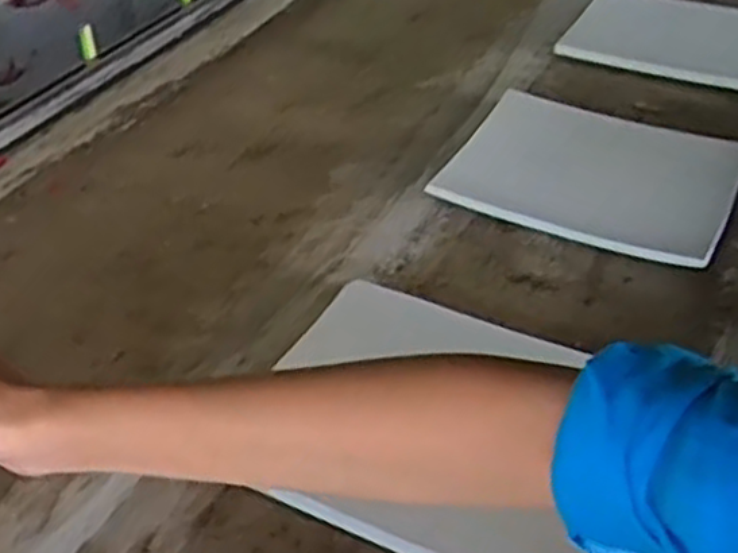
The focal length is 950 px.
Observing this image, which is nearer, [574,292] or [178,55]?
[574,292]

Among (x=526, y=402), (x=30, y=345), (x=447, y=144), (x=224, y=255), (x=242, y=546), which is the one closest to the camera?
(x=526, y=402)

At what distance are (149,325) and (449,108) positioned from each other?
0.448m

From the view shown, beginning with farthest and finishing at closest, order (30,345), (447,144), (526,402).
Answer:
(447,144) > (30,345) > (526,402)

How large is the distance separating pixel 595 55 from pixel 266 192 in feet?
1.686

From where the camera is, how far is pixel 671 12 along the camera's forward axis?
51.35 inches

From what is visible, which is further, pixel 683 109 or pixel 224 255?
pixel 683 109

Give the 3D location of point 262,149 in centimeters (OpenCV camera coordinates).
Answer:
(-11.5, -13.7, 102.2)

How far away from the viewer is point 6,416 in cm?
38.2

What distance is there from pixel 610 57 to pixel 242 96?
0.468 m

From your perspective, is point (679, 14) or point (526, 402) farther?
point (679, 14)

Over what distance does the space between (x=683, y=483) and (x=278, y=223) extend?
635 mm

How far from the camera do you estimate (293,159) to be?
994 mm

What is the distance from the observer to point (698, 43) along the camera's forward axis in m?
1.267

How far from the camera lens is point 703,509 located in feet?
1.039

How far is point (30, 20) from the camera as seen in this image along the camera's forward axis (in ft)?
4.760

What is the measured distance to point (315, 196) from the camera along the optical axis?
936 mm

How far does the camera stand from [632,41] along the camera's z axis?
1.220 m

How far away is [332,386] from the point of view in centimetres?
39.3

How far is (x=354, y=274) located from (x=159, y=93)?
0.417m

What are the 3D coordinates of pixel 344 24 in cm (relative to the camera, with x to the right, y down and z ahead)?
(-3.3, -34.1, 129.1)

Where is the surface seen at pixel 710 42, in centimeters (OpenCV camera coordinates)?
(45.8, -31.4, 128.1)

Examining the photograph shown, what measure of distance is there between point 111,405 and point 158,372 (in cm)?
42.8
